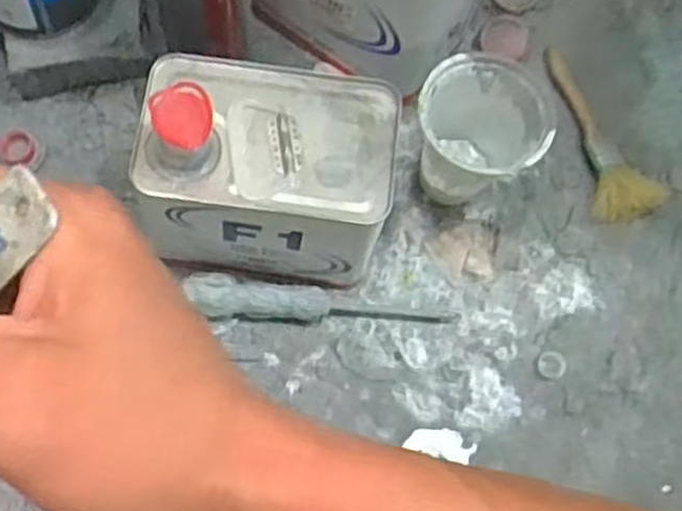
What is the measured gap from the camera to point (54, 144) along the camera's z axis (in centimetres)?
67.7

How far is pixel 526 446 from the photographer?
629mm

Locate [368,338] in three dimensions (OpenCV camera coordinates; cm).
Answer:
(2.1, 6.3, 64.5)

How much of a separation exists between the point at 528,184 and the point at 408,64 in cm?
14.3

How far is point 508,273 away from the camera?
67.3 cm

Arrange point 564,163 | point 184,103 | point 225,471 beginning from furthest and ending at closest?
point 564,163 → point 184,103 → point 225,471

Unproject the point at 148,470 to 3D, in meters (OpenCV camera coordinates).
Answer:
(-0.045, 0.050, 0.193)

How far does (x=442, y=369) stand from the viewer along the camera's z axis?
64.1cm

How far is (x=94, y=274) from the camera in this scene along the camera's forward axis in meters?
0.20

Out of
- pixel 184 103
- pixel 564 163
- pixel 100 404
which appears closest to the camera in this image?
pixel 100 404

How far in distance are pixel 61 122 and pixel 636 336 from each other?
487 millimetres

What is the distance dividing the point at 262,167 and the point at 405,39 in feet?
0.55

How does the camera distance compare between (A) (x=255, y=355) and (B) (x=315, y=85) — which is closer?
(B) (x=315, y=85)

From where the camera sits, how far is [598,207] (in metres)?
0.69

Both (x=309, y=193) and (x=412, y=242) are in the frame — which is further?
(x=412, y=242)

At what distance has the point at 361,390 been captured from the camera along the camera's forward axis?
0.63 m

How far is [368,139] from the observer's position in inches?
21.97

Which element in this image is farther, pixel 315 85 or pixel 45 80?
pixel 45 80

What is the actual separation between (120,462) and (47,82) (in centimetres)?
56.4

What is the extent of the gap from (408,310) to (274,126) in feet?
0.62

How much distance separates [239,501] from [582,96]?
59.3cm

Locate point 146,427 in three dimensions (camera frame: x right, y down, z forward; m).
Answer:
(-0.045, 0.040, 0.192)

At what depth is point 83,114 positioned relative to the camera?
68.8 cm
